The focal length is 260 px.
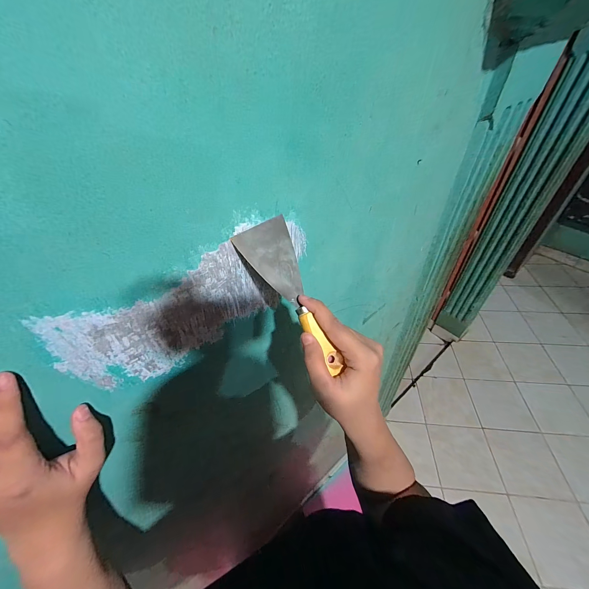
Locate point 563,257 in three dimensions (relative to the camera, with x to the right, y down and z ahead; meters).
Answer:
(2.051, -0.283, 2.014)

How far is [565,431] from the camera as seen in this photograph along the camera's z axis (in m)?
1.28

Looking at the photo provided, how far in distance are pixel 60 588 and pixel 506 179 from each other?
173.7cm

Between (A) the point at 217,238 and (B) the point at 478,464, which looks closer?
(A) the point at 217,238

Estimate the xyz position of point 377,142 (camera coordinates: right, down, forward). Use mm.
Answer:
(94, -172, 299)

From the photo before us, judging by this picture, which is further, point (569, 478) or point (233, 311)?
point (569, 478)

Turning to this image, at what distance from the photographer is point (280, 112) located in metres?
0.21

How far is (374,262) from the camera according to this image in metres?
0.46

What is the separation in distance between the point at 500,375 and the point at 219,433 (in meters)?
1.70

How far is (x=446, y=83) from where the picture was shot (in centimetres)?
31.9

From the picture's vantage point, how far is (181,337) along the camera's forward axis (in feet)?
0.86

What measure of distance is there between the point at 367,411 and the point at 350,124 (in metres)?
0.28

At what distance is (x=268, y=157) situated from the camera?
223 mm

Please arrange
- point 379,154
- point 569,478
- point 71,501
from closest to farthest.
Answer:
point 71,501 < point 379,154 < point 569,478

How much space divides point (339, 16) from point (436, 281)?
629 mm

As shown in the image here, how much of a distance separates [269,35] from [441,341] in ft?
6.67

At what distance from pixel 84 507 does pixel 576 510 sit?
171.4cm

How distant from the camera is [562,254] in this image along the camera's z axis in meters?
2.04

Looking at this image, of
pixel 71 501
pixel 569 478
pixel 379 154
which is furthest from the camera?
pixel 569 478

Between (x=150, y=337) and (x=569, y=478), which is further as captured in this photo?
(x=569, y=478)

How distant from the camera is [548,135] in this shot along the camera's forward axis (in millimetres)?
1035

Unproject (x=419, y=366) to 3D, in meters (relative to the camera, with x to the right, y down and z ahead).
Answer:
(0.801, 0.464, 1.694)

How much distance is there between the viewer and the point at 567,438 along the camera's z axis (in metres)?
1.24
